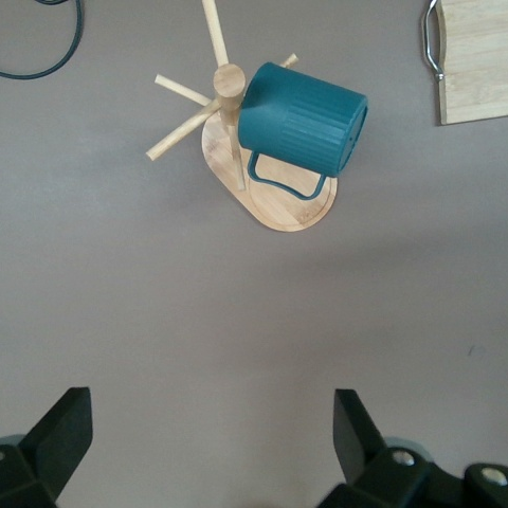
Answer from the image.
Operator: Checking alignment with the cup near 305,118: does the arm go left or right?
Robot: Right
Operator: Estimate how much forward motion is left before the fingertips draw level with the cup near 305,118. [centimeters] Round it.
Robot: 20 centimeters
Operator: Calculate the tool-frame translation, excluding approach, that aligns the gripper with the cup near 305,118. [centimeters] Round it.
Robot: Right 7 centimeters, then up 16 centimeters
